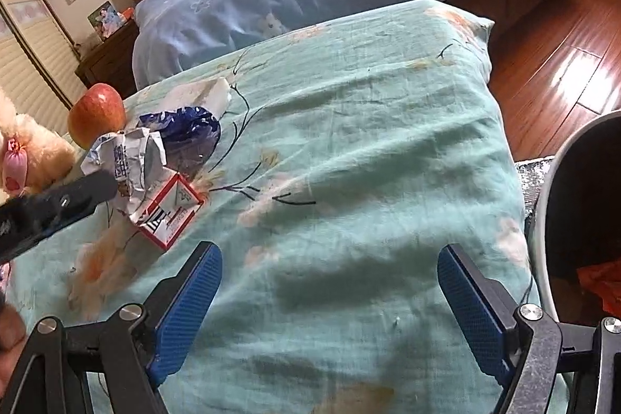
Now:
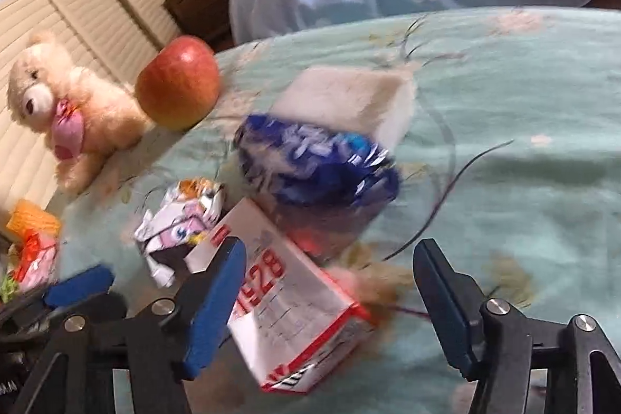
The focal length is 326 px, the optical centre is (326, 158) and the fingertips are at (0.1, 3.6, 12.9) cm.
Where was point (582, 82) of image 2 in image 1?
[336, 54]
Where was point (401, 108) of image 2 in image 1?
[218, 94]
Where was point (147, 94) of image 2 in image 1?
[76, 125]
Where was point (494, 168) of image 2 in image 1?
[268, 112]
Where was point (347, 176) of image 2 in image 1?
[185, 122]
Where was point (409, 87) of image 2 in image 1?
[224, 82]
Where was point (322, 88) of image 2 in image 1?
[179, 95]
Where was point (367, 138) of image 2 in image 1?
[196, 107]
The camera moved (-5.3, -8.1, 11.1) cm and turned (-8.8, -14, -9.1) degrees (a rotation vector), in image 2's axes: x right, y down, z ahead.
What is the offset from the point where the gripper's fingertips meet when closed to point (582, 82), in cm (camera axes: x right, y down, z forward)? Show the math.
Same point in image 1: (336, 54)
Lens distortion: too large to triangulate
Depth: about 13.6 cm
Right of the camera: about 14.2 cm
Down from the camera: about -4.3 cm
Offset = (right, down, depth) - fingertips = (14.2, -4.3, 13.6) - (0.1, 3.6, 12.9) = (14.1, -7.9, 0.7) cm
Between the fingers? no
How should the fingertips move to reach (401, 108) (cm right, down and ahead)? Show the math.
Same point in image 1: (218, 94)
Lens distortion: too large to triangulate
Depth: about 16.0 cm
Right of the camera = (x - centre x) * depth / focal length = (401 - 326) * 16.0 / 326 = 3.7 cm
Down from the camera = (y - centre y) * depth / focal length = (108 - 158) * 16.0 / 326 = -2.5 cm
Offset = (right, down, depth) - fingertips = (3.7, -2.5, 16.0) - (0.1, 3.6, 12.9) = (3.6, -6.1, 3.1) cm
Between the fingers? no
